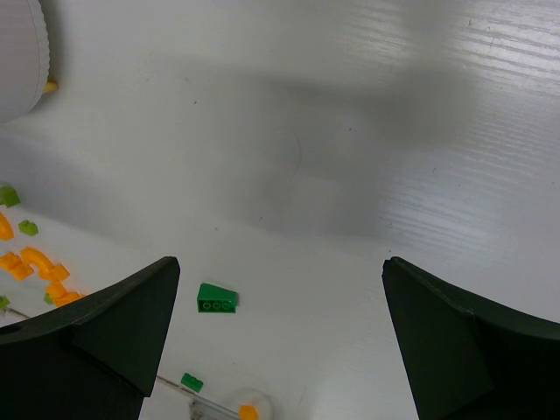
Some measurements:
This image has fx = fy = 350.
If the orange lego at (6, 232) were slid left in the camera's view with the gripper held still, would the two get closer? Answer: no
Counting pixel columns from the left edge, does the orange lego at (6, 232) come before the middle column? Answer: yes
